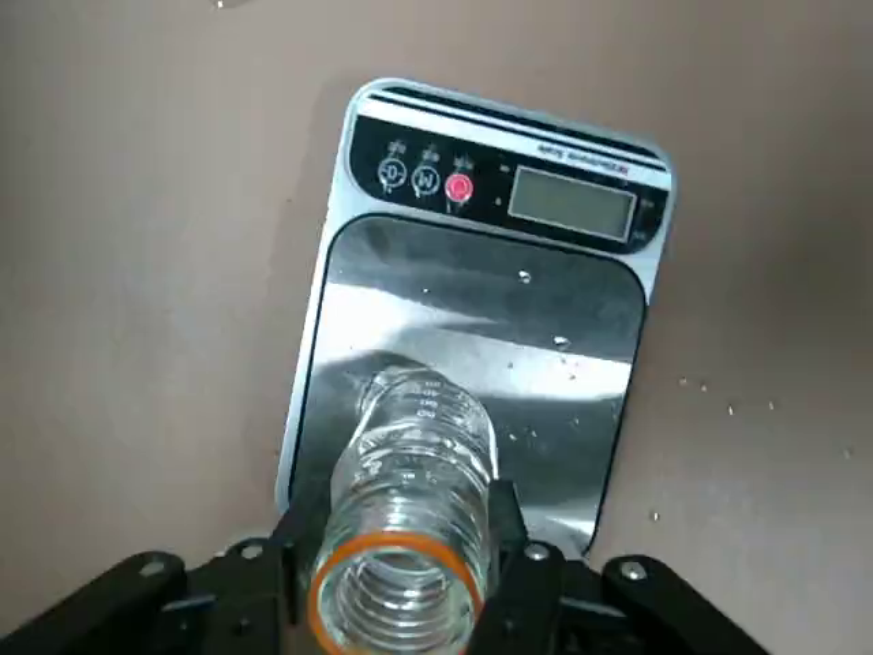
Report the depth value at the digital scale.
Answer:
approx. 0.234 m
